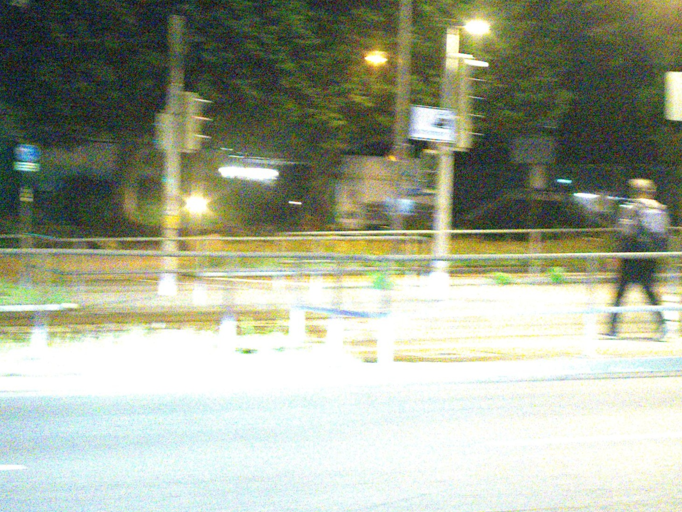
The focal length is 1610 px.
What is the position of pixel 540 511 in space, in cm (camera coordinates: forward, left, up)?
(831, -102, -130)

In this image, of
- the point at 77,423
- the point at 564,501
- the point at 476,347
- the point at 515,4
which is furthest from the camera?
the point at 515,4

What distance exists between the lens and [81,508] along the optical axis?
26.0ft

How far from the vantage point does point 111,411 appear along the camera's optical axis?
11165 mm

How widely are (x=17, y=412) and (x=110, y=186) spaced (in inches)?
1572

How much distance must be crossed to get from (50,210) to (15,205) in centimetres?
418

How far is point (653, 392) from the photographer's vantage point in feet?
41.6

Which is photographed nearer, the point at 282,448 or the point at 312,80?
the point at 282,448

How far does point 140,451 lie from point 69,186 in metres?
43.1

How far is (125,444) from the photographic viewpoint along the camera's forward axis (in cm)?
982

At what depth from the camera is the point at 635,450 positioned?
1017cm

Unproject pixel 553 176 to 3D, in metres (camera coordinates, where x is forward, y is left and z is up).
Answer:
(58.91, -7.72, 2.89)

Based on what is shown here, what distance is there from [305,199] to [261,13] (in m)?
13.9

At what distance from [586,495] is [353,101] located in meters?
34.6

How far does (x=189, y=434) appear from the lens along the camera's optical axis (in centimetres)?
1026

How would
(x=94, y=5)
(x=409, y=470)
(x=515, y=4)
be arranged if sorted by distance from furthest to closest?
(x=515, y=4) → (x=94, y=5) → (x=409, y=470)

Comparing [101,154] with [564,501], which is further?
[101,154]

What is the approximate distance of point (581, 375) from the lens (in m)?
13.6

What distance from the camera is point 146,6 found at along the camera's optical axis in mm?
42861

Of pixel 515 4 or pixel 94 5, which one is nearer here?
pixel 94 5

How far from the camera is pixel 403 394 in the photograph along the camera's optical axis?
1231 centimetres

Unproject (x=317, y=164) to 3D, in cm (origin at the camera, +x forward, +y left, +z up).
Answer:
(5733, 85, 322)

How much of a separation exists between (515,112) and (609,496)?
37.3m
